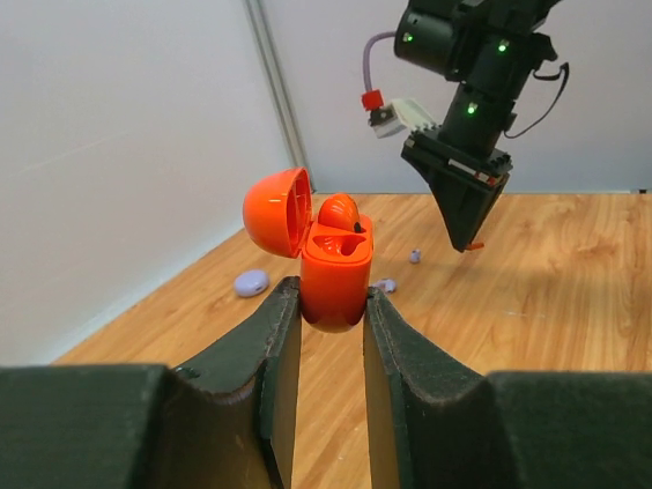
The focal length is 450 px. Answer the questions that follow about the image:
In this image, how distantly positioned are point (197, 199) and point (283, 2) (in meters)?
0.417

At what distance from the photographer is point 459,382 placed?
0.070 meters

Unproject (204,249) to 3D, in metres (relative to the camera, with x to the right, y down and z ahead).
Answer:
(-0.222, 0.008, 0.828)

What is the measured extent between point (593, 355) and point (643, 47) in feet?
1.541

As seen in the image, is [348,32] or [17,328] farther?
[348,32]

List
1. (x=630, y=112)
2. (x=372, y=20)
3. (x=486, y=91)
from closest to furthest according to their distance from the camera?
(x=486, y=91) → (x=630, y=112) → (x=372, y=20)

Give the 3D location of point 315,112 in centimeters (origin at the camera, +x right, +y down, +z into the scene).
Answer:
(-2.3, -27.9, 95.0)

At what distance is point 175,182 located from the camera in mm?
783

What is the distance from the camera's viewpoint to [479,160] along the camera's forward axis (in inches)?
16.57

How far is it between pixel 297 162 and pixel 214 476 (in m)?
0.986

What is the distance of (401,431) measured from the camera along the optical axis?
0.207 ft

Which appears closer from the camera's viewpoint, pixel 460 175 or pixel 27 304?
pixel 460 175

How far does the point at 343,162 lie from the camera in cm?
97.0

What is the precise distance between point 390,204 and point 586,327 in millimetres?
425

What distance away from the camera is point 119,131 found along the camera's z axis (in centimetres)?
69.6

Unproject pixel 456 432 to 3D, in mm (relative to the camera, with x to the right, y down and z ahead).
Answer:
(13, 19, 46)

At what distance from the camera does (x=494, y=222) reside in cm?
63.6

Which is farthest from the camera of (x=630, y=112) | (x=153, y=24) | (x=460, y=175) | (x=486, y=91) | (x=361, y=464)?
(x=153, y=24)

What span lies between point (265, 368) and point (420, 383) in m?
0.027

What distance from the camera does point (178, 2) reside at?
75.9 centimetres

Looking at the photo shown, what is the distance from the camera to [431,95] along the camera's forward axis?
79.3 centimetres

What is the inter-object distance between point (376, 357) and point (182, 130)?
0.768m

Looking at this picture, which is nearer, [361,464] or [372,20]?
[361,464]
